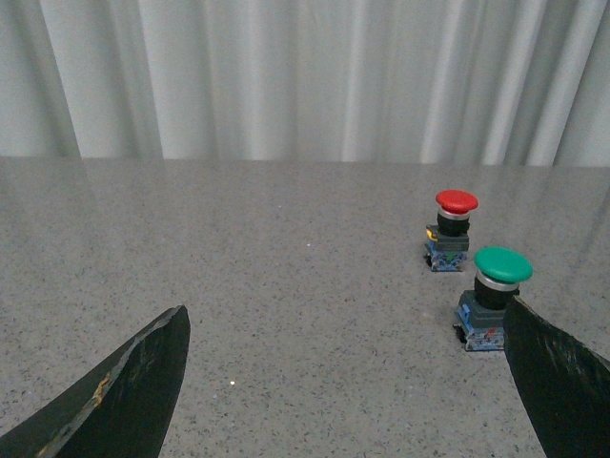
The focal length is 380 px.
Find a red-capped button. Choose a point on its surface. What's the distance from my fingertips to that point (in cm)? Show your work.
Where the fingertips would meet: pixel (338, 314), depth ≈ 10.2 cm
Red-capped button: pixel (456, 200), depth ≈ 35.9 cm
Ahead = object depth - fingertip depth = 35.9 - 10.2 = 25.7 cm
Right of the fingertips ≈ 13.4 cm
Down from the fingertips ≈ -5.3 cm
Total distance = sqrt(ahead^2 + right^2 + down^2) = sqrt(25.7^2 + 13.4^2 + (-5.3)^2) = 29.5 cm
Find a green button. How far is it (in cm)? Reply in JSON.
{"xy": [502, 264], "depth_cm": 27.1}
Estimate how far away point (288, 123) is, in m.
0.679
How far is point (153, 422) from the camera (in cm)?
8.1
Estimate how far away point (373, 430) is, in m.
0.238
